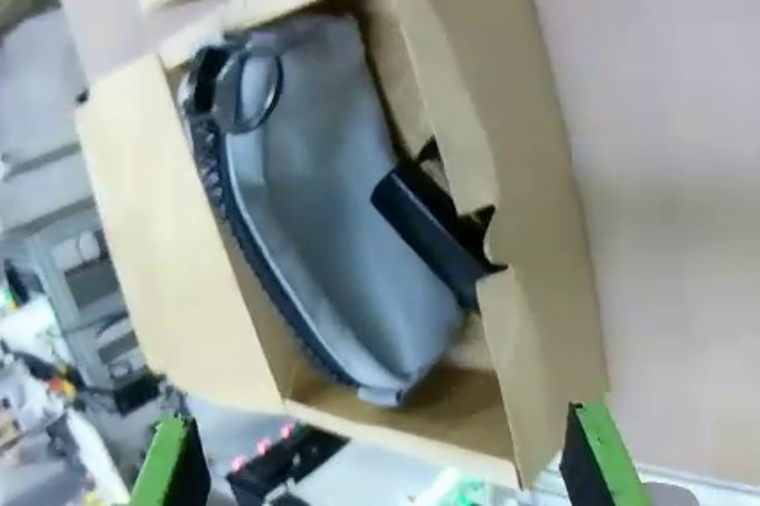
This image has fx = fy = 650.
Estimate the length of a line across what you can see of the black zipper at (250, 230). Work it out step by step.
Actual size ≈ 15.1 cm
Opposite edges: (191, 121), (330, 379)
Size in the image = sqrt((330 - 191)^2 + (379 - 121)^2) = 293 px
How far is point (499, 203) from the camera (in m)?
0.240
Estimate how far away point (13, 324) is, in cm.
182.4
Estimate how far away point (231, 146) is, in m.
0.277
